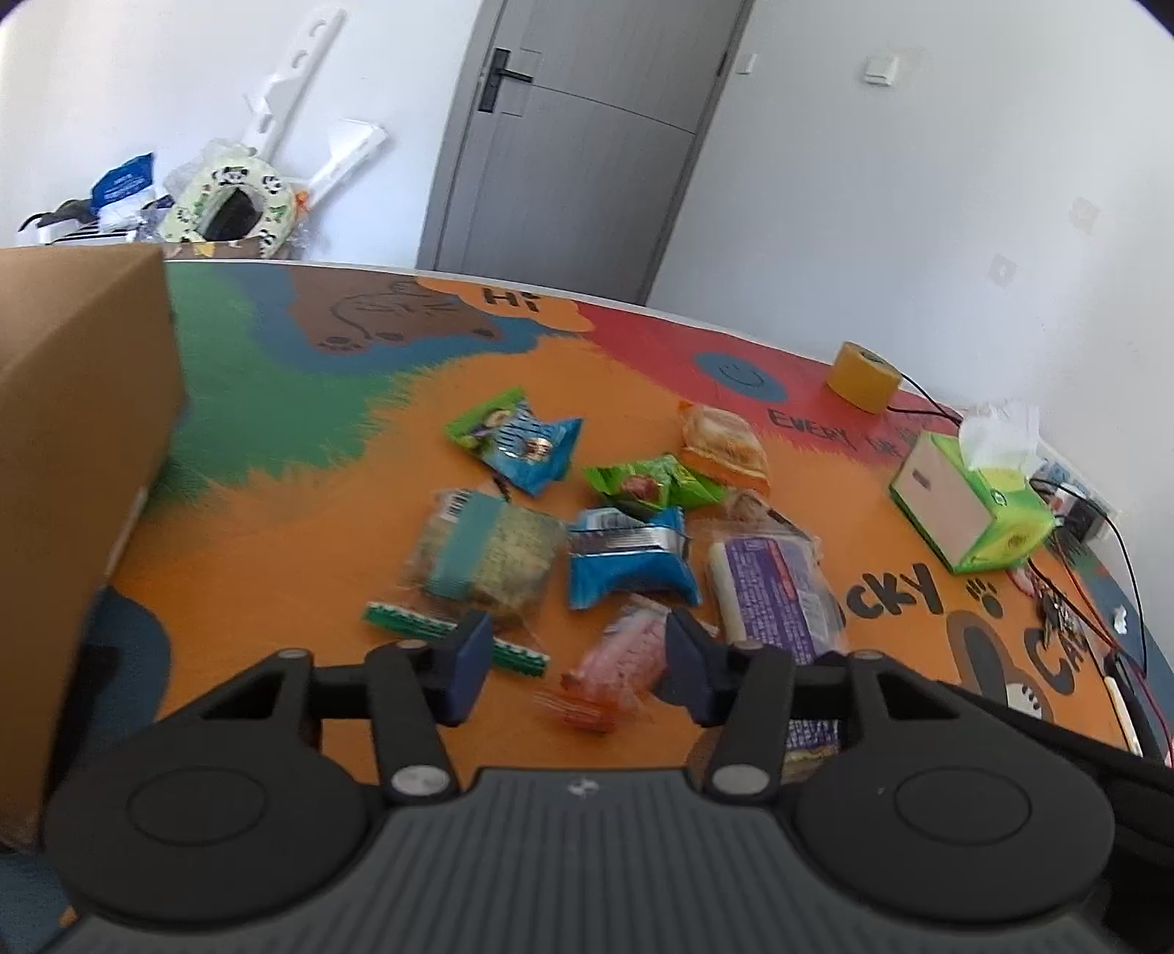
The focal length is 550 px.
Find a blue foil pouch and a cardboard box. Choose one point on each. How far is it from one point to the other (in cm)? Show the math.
Blue foil pouch: pixel (617, 551), depth ≈ 21.0 cm
Cardboard box: pixel (980, 518), depth ≈ 29.5 cm
Gap in the image plane ≈ 25.3 cm
Depth gap = 29.5 - 21.0 = 8.5 cm
Straight-line distance = sqrt(gap in the image plane^2 + depth gap^2) = sqrt(25.3^2 + 8.5^2) = 26.7 cm
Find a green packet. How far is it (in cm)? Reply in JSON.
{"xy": [642, 488], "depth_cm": 25.3}
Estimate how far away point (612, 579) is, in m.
0.208
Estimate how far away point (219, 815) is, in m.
0.045
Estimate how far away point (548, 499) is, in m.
0.260
